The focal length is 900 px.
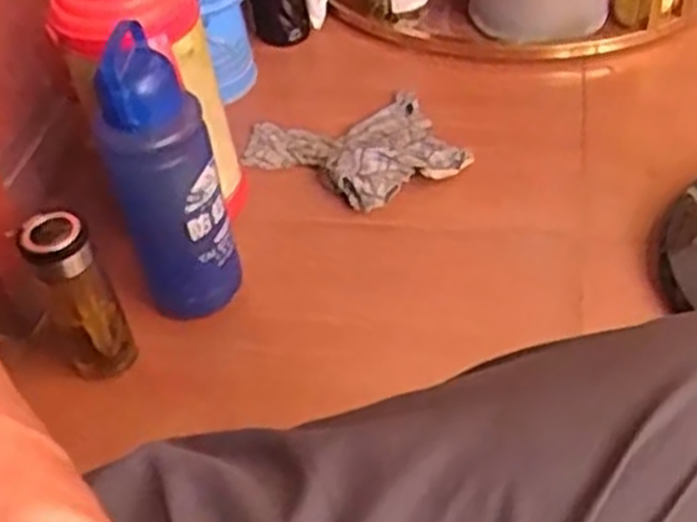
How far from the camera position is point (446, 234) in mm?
1048

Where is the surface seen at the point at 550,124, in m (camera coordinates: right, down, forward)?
(0.264, -0.179, 1.152)

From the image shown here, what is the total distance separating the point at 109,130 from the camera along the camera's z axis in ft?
2.74

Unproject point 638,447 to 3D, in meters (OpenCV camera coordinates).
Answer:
(0.099, 0.064, 0.301)

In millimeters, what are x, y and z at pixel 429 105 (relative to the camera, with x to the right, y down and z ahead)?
(110, -213, 1217)

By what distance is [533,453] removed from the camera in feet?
1.01

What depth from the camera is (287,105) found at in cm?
125.8

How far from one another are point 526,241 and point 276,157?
1.120 ft

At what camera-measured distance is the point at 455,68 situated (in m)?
1.22

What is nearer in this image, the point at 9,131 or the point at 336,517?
the point at 336,517

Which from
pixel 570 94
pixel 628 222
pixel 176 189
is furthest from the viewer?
pixel 570 94

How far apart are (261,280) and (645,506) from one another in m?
0.75

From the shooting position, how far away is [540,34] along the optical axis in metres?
1.26

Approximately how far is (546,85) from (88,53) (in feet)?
1.98

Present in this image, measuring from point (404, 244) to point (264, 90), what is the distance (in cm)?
37.3

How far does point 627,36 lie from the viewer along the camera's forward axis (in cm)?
121.2

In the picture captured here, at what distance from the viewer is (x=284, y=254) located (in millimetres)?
1037

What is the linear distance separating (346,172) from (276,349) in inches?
8.87

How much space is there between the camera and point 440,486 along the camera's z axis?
319 millimetres

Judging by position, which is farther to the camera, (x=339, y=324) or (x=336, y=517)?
(x=339, y=324)

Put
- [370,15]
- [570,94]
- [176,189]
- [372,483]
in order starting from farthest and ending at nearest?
1. [370,15]
2. [570,94]
3. [176,189]
4. [372,483]

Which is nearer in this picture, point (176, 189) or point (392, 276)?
point (176, 189)

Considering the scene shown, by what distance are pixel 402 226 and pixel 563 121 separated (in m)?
0.27
